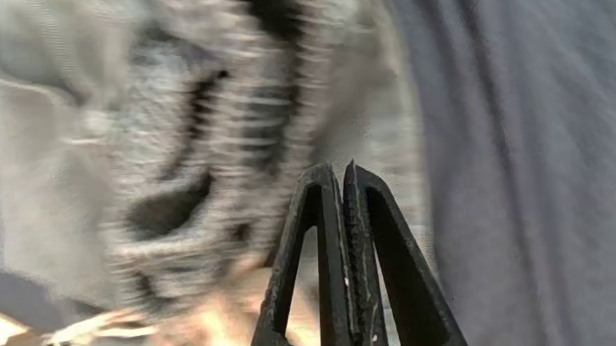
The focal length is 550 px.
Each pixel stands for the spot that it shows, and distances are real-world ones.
The vector from the spot at pixel (610, 261) to the spot at pixel (472, 167) has a length of 0.070 m.
The spot at pixel (497, 147) sits 0.255 m from the camera.
Seen from the camera, the spot at pixel (526, 91) lies at a depth of 0.253 m.
The camera's distance to the spot at pixel (590, 210) comes out to 0.236 m.
The spot at pixel (512, 186) sits 0.250 m from the camera.
Looking through the camera, the spot at pixel (610, 261) is about 0.233 m away.
The spot at pixel (571, 171) and the spot at pixel (526, 91) sit about 0.042 m from each other.
